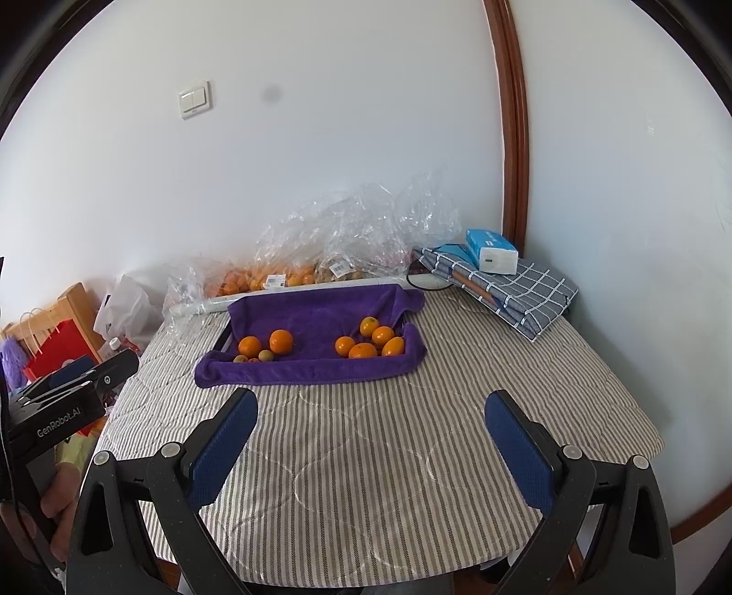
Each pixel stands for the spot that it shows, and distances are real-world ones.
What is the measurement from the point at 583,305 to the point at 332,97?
0.748 metres

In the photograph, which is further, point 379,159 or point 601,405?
point 379,159

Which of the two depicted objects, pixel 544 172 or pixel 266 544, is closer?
pixel 266 544

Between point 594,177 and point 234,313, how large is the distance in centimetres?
78.0

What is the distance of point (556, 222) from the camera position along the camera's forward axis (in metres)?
0.551

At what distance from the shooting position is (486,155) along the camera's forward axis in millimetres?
628

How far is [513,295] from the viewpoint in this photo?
0.458 meters

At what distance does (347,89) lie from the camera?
51.2cm

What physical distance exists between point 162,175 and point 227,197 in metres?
0.222

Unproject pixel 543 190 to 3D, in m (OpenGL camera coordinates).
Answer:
(0.436, 0.306, -0.567)

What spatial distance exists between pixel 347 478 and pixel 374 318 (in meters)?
0.292

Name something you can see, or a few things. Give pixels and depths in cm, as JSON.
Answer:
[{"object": "purple towel", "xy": [316, 316], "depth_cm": 53.5}]

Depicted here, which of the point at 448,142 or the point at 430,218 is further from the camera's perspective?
the point at 448,142

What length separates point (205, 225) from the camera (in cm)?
63.7

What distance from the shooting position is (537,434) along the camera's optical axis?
0.248 ft

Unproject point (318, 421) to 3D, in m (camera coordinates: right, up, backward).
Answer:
(-0.069, -0.145, -0.349)

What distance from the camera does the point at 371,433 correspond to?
0.325 m

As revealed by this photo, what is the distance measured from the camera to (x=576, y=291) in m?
0.503
